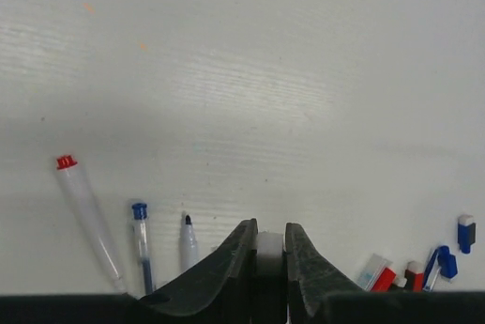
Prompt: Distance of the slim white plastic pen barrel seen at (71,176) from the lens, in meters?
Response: 0.188

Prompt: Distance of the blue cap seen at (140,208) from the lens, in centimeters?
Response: 20.5

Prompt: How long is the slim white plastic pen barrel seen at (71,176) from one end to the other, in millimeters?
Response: 83

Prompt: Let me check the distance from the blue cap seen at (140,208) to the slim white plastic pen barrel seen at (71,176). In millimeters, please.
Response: 38

